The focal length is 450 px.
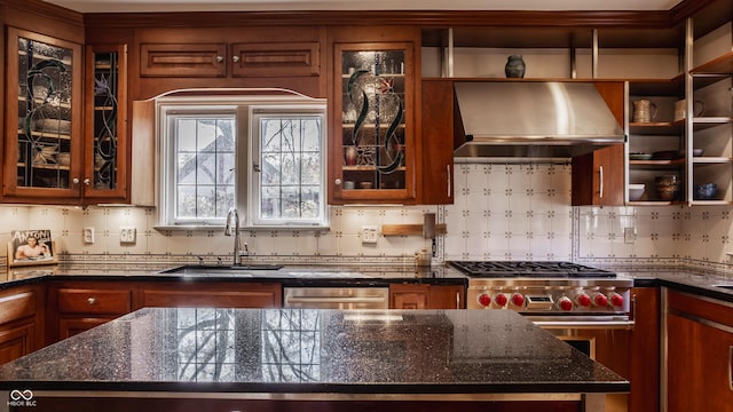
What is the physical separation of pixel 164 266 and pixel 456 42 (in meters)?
2.58

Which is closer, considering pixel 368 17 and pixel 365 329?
pixel 365 329

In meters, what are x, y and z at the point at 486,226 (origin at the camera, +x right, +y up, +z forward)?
(0.85, -0.14, 3.20)

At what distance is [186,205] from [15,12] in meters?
1.53

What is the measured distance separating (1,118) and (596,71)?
11.9 ft

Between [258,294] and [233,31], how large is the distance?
5.48 feet

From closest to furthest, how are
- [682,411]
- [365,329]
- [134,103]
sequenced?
[365,329] < [682,411] < [134,103]

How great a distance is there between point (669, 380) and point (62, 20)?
422 centimetres

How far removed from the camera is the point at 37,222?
316 centimetres

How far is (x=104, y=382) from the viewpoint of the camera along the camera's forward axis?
97 centimetres

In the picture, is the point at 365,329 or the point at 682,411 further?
the point at 682,411

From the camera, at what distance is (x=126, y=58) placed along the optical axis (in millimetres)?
2912

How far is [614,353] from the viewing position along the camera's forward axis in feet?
8.39

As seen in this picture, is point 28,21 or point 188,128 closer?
point 28,21

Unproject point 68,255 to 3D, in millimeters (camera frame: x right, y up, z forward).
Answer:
(-2153, -359, 3254)

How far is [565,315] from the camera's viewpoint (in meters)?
2.55

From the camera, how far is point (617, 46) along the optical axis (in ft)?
10.5

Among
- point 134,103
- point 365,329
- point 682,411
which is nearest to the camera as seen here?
point 365,329

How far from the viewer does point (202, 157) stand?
3.39 m

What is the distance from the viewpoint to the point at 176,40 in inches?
114

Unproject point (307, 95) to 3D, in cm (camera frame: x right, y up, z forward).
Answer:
(-38, 71, 289)

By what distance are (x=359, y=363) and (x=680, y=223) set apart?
120 inches

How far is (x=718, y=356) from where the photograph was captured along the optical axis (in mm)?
2197
